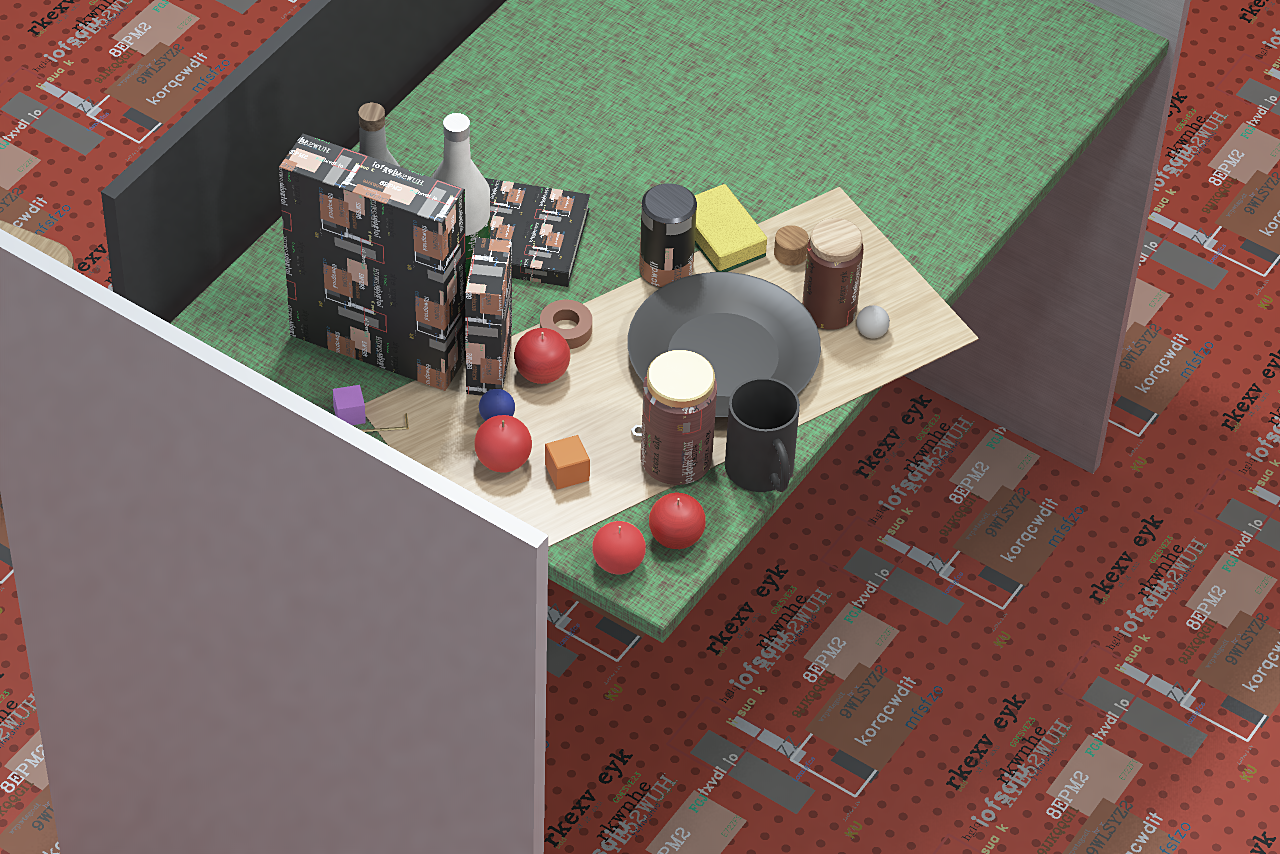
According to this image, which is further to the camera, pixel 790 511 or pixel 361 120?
pixel 790 511

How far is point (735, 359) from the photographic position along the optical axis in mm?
4389

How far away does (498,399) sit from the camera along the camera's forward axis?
4.29 m

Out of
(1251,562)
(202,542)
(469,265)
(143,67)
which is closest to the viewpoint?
(202,542)

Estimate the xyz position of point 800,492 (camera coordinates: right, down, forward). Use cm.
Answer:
(23.6, 9.6, 540.4)

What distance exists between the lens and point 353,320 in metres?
4.32

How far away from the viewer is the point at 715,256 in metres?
4.47

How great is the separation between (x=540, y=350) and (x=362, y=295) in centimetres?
21.8

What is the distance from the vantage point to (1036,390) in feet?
17.70

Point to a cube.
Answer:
(349, 404)

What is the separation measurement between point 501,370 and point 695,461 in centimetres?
25.9

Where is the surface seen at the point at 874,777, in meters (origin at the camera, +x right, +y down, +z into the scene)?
(0.324, 0.484, 5.082)

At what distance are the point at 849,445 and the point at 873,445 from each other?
0.04 metres

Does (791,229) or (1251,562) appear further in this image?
(1251,562)

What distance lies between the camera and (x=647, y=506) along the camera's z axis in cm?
424.8

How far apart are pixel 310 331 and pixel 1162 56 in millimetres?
1201

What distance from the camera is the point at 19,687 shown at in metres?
5.14

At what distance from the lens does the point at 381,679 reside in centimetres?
402.3

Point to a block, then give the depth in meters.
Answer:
(567, 462), 4.232 meters
